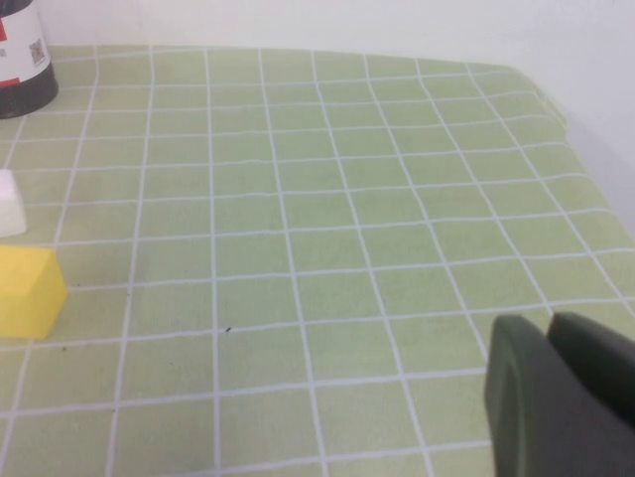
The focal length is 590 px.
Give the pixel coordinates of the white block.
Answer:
[7,204]

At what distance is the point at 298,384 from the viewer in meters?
0.312

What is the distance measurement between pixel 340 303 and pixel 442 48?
325 mm

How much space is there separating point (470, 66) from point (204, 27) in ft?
0.838

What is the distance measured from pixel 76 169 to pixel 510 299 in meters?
0.310

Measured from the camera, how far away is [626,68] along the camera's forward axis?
582mm

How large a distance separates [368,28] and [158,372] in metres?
0.383

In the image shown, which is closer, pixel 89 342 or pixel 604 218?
pixel 89 342

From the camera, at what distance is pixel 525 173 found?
467mm

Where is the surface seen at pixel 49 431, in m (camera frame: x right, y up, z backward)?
(-0.122, -0.088, -0.283)

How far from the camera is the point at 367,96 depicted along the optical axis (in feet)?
1.755

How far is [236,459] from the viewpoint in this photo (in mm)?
280

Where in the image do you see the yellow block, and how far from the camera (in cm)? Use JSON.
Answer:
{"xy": [30, 291], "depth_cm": 30.3}

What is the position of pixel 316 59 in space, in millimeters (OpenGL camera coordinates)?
(7, 176, -568)

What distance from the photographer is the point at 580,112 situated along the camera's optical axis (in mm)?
615

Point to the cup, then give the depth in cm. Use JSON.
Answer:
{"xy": [20, 60], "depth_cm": 46.3}

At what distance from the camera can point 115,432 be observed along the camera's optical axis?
0.286m

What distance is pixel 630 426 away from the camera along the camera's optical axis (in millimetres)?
75

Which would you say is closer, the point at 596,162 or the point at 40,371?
the point at 40,371

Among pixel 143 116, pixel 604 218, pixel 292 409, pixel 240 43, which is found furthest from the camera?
pixel 240 43
